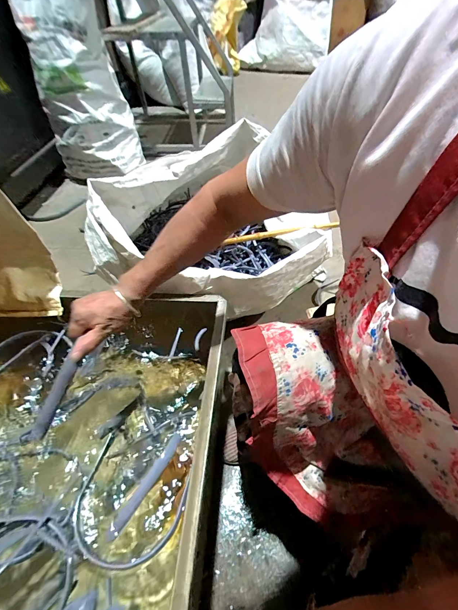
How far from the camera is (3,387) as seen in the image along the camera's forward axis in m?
0.621

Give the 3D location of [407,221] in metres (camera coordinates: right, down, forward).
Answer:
(0.118, -0.055, 0.180)

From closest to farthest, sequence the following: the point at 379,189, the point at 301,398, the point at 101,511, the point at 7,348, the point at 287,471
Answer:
the point at 379,189
the point at 301,398
the point at 287,471
the point at 101,511
the point at 7,348

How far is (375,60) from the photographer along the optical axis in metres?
0.173

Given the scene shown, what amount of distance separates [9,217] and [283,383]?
672mm

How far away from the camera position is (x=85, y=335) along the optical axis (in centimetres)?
41.6

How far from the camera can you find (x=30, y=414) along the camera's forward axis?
1.893 feet

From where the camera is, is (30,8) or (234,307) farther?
(30,8)

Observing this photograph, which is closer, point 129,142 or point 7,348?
point 7,348

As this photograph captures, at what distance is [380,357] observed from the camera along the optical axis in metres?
0.186

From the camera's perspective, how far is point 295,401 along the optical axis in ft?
0.964

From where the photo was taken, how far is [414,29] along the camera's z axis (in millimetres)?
156

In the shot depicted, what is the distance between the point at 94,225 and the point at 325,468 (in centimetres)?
60.7

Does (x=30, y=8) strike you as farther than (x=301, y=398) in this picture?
Yes

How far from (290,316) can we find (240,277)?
1.499 ft

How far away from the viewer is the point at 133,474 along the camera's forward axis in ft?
1.617

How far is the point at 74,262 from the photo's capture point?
1277mm

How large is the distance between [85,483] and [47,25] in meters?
1.681

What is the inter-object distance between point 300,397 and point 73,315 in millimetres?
324

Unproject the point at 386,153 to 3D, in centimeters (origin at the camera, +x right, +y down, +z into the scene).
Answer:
(10.1, -9.6, 17.5)

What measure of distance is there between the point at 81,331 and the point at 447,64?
0.461 meters

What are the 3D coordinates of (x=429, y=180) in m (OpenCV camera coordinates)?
(0.119, -0.074, 0.161)

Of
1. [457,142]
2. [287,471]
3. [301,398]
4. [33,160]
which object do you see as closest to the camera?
[457,142]
